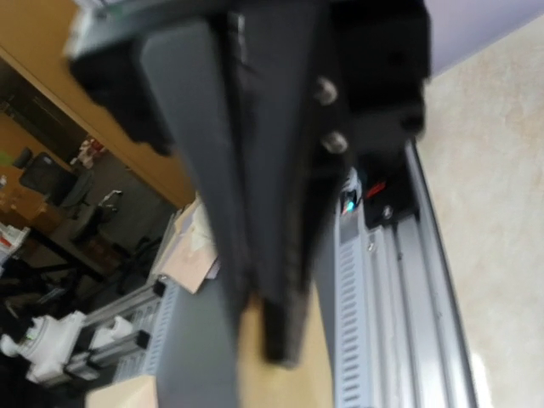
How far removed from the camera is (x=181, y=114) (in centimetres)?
9.5

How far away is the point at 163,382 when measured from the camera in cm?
61.3

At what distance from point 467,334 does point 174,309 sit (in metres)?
0.512

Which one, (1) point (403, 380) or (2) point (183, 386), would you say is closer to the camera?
(1) point (403, 380)

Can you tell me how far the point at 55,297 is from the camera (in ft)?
11.340

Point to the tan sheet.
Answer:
[284,382]

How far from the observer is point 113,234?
4.080 meters

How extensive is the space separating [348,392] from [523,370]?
164mm

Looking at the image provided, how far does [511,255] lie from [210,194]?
1.223 feet

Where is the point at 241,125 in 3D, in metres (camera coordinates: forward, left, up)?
(0.094, 0.006, 0.017)

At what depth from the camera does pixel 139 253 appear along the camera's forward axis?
326.8cm

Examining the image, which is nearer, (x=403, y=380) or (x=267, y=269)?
(x=267, y=269)

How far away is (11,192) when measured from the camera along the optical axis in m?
5.666

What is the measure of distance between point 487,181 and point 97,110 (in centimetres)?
141.4

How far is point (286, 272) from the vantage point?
0.086 metres

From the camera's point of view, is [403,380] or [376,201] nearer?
[403,380]

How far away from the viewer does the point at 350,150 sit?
0.124 metres

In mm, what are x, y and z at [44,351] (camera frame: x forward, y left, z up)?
(847, 481, -317)
